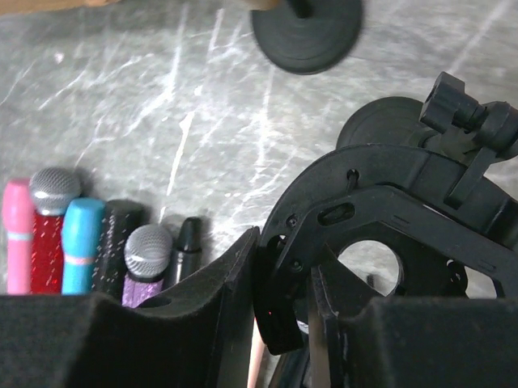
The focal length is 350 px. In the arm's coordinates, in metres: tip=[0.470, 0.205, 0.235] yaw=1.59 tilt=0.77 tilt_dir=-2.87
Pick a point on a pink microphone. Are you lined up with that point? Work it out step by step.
Pink microphone: pixel (16, 202)
Where the gripper would land if lowered straight down: (341, 183)
Gap right in the image ≈ -0.371 m
Gap up in the image ≈ -0.026 m
Image right, in the arm's axes = (cos(yaw), sin(yaw)) = (cos(1.59), sin(1.59)) = (-0.019, 1.000)
Image up, in the arm's axes = (-sin(yaw), cos(yaw)) = (-1.000, -0.019)
Move = gap right * image right + gap up * image up = -0.371 * (-0.019, 1.000) + (-0.026) * (-1.000, -0.019) = (0.033, -0.371) m
New position = tip + move = (0.470, 0.205) + (0.033, -0.371) = (0.503, -0.166) m
Length of the move = sqrt(0.033^2 + (-0.371)^2) = 0.372 m
Lined up (within 0.02 m)? 0.372 >= 0.02, so no
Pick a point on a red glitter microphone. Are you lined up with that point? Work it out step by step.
Red glitter microphone: pixel (54, 182)
Where the gripper would land if lowered straight down: (341, 183)
Gap right in the image ≈ -0.315 m
Gap up in the image ≈ -0.001 m
Image right, in the arm's axes = (cos(yaw), sin(yaw)) = (cos(1.59), sin(1.59)) = (-0.019, 1.000)
Image up, in the arm's axes = (-sin(yaw), cos(yaw)) = (-1.000, -0.019)
Move = gap right * image right + gap up * image up = -0.315 * (-0.019, 1.000) + (-0.001) * (-1.000, -0.019) = (0.007, -0.315) m
New position = tip + move = (0.470, 0.205) + (0.007, -0.315) = (0.477, -0.110) m
Length of the move = sqrt(0.007^2 + (-0.315)^2) = 0.315 m
Lined up (within 0.02 m)? 0.315 >= 0.02, so no
